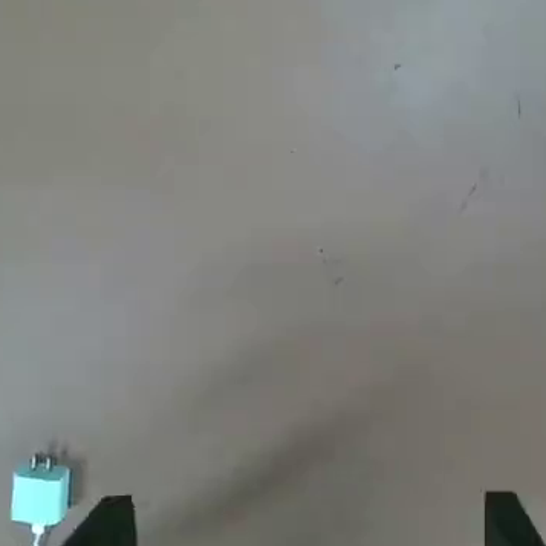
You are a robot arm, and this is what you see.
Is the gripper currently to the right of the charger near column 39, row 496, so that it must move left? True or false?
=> true
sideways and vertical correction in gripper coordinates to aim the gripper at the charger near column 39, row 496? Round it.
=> 10 in left; 6 in down.
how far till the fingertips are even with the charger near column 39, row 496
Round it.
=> 13 in forward.
